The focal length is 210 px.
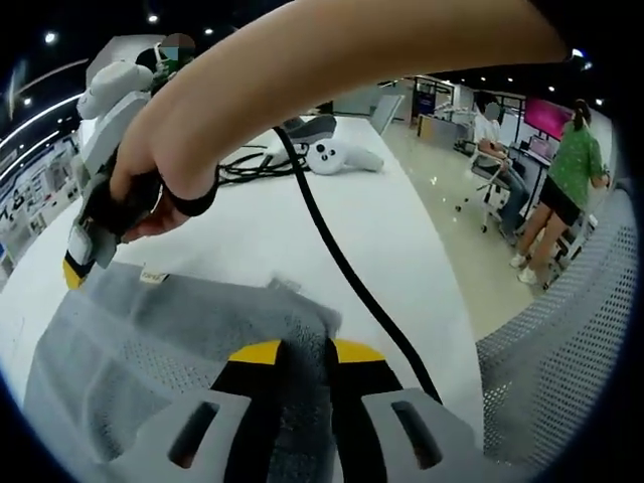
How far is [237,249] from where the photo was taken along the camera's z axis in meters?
0.199

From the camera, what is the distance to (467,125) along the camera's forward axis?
4026 millimetres

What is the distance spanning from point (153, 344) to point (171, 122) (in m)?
0.147

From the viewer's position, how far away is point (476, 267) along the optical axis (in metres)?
1.301

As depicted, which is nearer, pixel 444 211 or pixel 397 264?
pixel 397 264

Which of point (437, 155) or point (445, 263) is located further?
point (437, 155)

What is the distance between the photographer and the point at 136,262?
0.180 meters

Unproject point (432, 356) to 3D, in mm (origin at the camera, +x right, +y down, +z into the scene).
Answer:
(78, 75, 113)

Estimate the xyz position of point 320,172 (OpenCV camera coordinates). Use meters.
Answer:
(0.008, -0.120, 0.343)

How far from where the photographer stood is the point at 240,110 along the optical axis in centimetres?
6.3

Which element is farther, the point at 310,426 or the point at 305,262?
the point at 305,262

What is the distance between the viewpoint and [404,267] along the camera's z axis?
0.180 metres

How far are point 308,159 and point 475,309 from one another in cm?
134.5

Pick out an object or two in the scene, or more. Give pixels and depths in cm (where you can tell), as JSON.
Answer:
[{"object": "white controller", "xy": [342, 156], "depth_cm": 33.3}, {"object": "white table", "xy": [302, 230], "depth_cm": 22.1}, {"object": "grey towel", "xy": [141, 342]}, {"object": "mesh chair", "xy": [564, 342]}, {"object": "small label", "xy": [153, 274], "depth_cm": 16.6}]

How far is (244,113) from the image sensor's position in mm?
64

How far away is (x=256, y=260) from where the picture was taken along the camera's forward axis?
0.616 ft

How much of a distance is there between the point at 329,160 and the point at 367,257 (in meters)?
0.210
